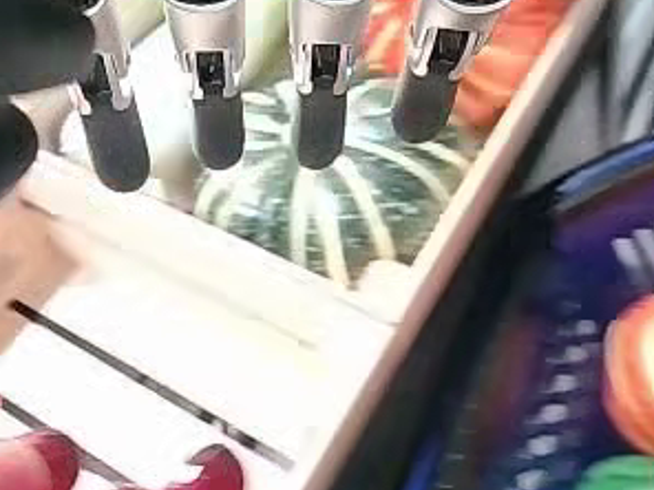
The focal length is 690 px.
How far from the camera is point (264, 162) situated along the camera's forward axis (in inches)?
19.36

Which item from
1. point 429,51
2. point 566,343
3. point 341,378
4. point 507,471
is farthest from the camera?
point 566,343

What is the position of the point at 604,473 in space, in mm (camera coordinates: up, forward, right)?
(-159, 482, 190)

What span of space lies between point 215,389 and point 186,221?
5.84 inches

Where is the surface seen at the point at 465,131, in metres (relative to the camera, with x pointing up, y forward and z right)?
(0.076, 0.507, 0.095)

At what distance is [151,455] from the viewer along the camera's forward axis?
1.634ft

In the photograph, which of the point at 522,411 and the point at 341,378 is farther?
the point at 522,411

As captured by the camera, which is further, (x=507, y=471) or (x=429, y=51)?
(x=507, y=471)

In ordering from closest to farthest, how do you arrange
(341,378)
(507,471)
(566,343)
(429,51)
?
(429,51), (341,378), (507,471), (566,343)

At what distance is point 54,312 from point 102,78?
1.555 ft

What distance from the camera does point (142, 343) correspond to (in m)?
0.56

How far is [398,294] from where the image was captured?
0.41m

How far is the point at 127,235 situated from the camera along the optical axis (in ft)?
1.63

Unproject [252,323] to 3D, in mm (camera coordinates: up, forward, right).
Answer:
(-58, 491, -53)

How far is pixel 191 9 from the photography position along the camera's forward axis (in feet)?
0.46

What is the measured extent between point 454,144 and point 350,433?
0.23m

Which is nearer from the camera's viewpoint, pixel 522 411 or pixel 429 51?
pixel 429 51

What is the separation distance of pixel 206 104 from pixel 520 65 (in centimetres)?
44.5

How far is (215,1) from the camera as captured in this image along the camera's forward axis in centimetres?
13.8

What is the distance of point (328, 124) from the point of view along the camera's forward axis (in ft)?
0.59

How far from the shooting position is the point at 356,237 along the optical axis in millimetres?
454

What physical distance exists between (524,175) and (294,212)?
177 mm

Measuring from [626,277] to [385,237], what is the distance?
8.77 inches
